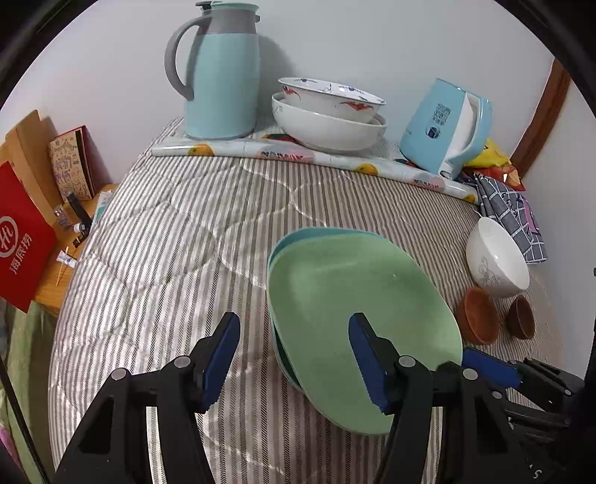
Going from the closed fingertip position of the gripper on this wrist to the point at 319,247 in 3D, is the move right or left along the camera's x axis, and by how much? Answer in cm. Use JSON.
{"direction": "right", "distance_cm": 2.0}

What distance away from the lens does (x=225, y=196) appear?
255mm

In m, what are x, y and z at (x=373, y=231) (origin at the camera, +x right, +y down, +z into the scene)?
(0.095, -0.034, 0.262)

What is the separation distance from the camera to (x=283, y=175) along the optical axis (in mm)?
292

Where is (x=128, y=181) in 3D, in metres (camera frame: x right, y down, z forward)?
(-0.234, -0.110, 0.247)

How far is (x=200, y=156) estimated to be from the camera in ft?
0.965

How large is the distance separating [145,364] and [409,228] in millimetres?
333

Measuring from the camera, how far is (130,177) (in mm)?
252

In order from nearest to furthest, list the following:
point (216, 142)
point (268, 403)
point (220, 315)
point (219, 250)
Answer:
point (268, 403) → point (220, 315) → point (219, 250) → point (216, 142)

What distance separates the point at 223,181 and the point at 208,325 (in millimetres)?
182

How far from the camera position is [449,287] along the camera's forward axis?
0.235m

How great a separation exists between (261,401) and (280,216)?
0.185m

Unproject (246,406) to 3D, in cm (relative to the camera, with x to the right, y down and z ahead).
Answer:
(-3.5, 10.8, 14.1)

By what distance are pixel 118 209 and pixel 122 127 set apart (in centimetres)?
34.8

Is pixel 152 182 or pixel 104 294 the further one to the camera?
pixel 152 182

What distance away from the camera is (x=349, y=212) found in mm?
274

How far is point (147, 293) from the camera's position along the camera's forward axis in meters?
0.175

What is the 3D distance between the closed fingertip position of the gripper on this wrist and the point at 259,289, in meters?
0.075

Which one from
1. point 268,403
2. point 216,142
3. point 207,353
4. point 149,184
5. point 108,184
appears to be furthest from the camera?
point 108,184

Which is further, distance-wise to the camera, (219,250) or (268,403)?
(219,250)

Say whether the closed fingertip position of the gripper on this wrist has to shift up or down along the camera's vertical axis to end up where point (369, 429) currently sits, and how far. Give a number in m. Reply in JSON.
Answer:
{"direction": "down", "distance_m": 0.062}

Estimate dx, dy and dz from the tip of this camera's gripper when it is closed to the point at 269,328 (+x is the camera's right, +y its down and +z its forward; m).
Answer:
(-0.020, 0.021, 0.051)

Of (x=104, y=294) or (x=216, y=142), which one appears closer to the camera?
(x=104, y=294)

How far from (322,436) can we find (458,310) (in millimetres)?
191

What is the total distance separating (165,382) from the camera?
0.201ft

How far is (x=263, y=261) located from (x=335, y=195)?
13.9 centimetres

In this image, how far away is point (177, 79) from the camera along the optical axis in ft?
0.703
